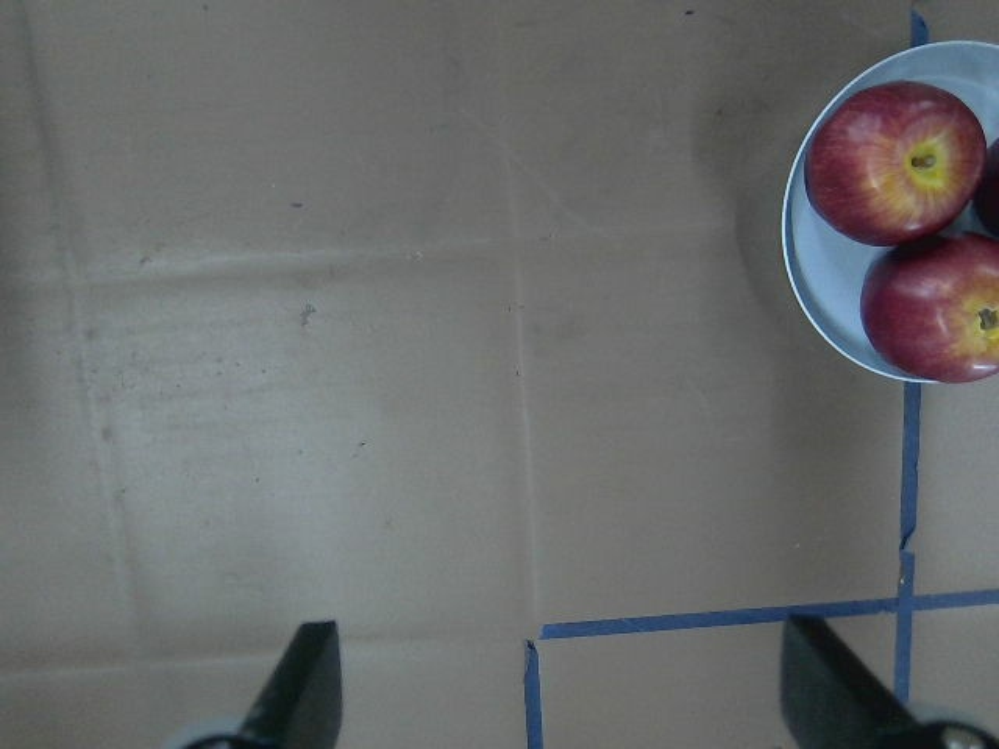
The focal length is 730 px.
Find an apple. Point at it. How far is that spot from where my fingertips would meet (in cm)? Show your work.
Where the fingertips would meet: pixel (556, 637), depth ≈ 16.0 cm
Apple: pixel (896, 159), depth ≈ 33.9 cm
Forward = object depth - fingertip depth = 33.9 - 16.0 = 17.9 cm
Right of the fingertips ≈ 17.3 cm
Down from the fingertips ≈ -16.0 cm
Total distance = sqrt(forward^2 + right^2 + down^2) = sqrt(17.9^2 + 17.3^2 + (-16.0)^2) = 29.6 cm
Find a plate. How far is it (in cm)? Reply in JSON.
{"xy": [828, 264], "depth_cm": 40.7}
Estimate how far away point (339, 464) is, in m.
0.430
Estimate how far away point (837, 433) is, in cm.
43.5
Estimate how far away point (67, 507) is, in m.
0.430
